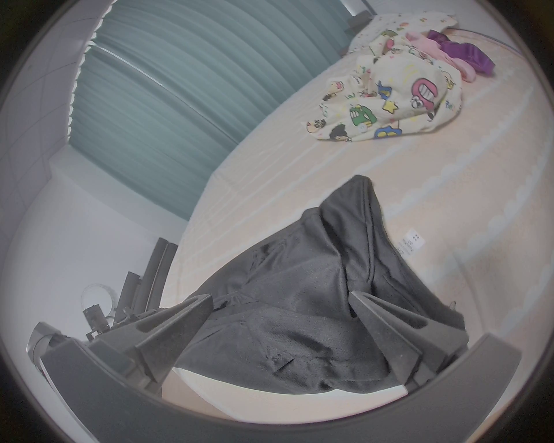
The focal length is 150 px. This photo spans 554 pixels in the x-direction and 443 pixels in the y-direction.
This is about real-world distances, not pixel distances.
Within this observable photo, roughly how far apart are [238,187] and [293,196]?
1.006 feet

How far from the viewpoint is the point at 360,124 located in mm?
200

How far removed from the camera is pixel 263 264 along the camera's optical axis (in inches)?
8.30

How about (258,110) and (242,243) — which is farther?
(258,110)

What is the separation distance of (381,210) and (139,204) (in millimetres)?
2729

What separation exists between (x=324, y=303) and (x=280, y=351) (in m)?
0.067

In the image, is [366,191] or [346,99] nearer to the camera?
[366,191]

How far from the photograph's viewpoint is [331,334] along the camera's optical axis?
105 millimetres

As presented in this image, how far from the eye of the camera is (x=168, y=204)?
209.2 cm

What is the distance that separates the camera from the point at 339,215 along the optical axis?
0.544ft

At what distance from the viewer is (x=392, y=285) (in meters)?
0.095

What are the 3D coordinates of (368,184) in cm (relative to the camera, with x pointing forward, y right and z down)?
(15.3, 10.5, -4.3)

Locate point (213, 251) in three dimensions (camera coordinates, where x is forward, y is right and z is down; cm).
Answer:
(39.5, -17.9, 8.2)

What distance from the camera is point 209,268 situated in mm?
361

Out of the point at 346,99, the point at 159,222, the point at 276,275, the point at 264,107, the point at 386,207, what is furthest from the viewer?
the point at 159,222

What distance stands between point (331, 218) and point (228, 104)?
158.8 cm

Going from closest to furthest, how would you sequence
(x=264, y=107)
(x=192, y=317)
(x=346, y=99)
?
(x=192, y=317) < (x=346, y=99) < (x=264, y=107)

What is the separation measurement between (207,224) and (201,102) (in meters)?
1.370

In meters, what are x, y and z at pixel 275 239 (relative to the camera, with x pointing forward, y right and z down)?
(0.233, -0.003, 0.027)

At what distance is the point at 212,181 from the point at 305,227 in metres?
1.130

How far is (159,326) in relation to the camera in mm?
46

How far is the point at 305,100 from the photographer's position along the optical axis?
0.559m

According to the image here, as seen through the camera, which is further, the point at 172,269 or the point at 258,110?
the point at 258,110
